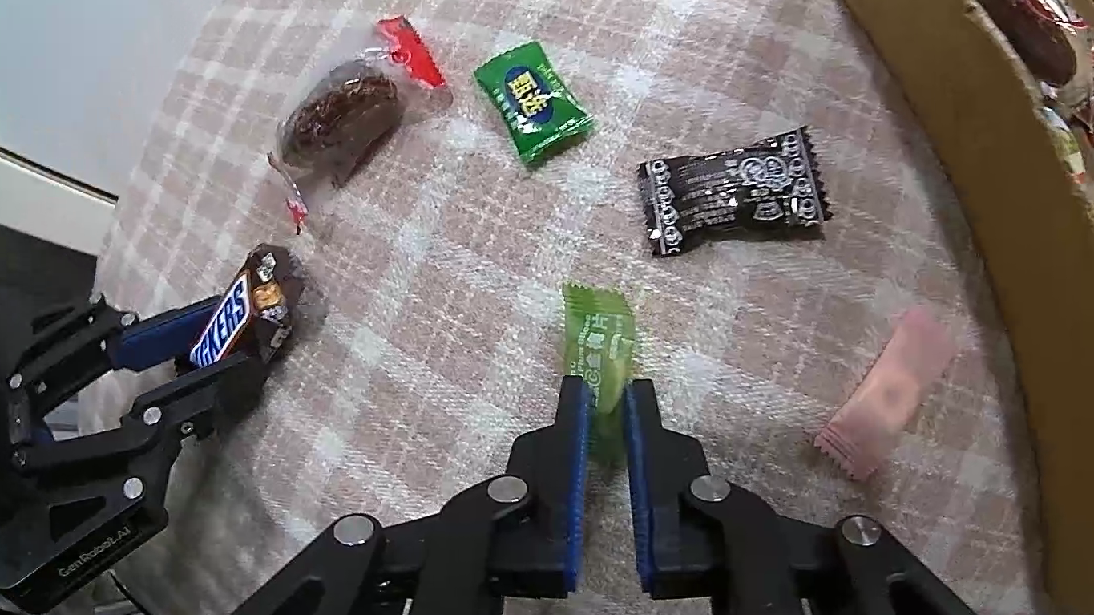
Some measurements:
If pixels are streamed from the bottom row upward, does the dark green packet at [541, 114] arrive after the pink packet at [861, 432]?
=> yes
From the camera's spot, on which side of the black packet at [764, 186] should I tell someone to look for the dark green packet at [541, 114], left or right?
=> left
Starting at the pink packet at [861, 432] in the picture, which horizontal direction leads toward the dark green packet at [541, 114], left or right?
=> left
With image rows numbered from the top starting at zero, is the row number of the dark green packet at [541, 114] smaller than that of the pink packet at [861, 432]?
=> yes
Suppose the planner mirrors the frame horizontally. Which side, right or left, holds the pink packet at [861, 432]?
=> left
